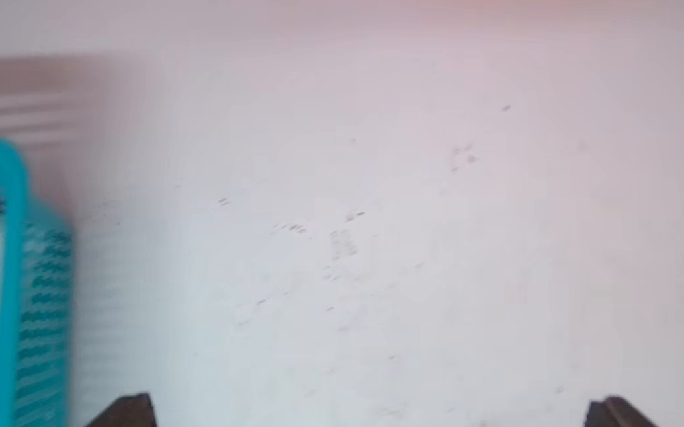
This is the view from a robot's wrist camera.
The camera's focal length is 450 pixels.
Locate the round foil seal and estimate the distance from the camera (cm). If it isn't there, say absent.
absent
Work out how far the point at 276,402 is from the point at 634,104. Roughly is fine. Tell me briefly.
It's about 38 centimetres.
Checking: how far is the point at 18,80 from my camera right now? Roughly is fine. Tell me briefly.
42 centimetres.
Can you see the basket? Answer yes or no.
Yes
